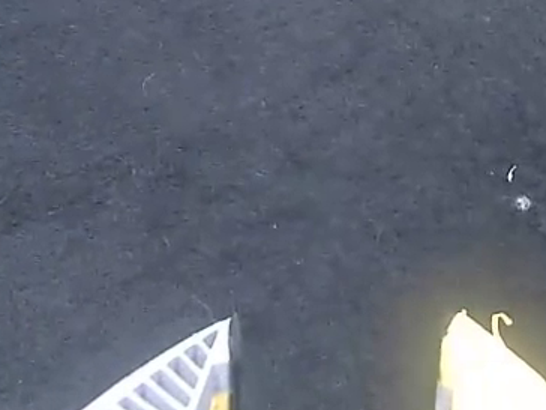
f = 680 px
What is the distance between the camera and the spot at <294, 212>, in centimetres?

about 22.5 cm

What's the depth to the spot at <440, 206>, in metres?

about 0.237 m

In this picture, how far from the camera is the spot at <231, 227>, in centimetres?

about 21.9 cm

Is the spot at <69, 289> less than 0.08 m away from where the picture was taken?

no

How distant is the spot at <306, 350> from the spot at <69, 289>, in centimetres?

about 7.3 cm

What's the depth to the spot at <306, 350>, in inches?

about 8.3 in

